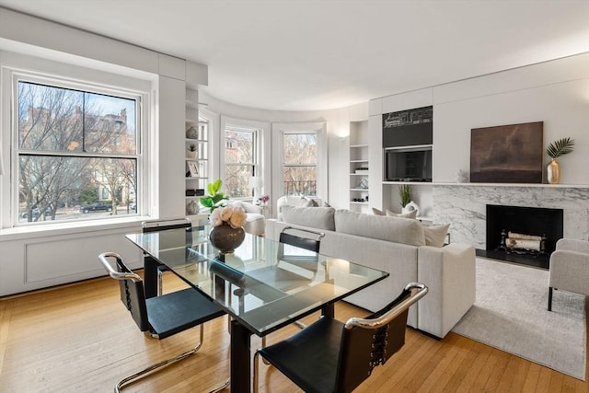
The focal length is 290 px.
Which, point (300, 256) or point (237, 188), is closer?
point (300, 256)

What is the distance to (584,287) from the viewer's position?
2.37m

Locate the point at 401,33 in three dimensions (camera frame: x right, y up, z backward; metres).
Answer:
(1.18, 1.79, -3.24)

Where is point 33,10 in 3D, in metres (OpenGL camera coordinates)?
(-2.45, 1.75, -2.77)

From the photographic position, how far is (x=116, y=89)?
370 cm

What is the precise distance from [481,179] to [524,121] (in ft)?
3.26

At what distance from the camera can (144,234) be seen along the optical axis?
250cm

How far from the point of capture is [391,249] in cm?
233

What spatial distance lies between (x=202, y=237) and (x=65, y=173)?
2.19 metres

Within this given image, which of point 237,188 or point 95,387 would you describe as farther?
point 237,188

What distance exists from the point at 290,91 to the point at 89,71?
3.09 meters

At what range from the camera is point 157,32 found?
3174 millimetres

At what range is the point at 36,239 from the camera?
9.89ft

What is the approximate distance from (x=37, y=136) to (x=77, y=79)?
773mm

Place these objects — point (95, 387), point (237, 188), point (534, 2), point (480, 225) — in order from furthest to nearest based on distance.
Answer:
point (237, 188) → point (480, 225) → point (534, 2) → point (95, 387)

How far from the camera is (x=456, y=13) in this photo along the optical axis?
2.84 m

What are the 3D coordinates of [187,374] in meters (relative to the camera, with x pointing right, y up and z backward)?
(-0.65, -1.08, -1.79)

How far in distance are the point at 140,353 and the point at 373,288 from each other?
1797mm

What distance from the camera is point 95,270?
3389 millimetres

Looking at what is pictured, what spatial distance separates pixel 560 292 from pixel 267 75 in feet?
14.9

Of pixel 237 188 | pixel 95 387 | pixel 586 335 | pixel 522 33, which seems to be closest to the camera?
pixel 95 387

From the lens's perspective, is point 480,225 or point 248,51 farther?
point 480,225

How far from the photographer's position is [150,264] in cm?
237
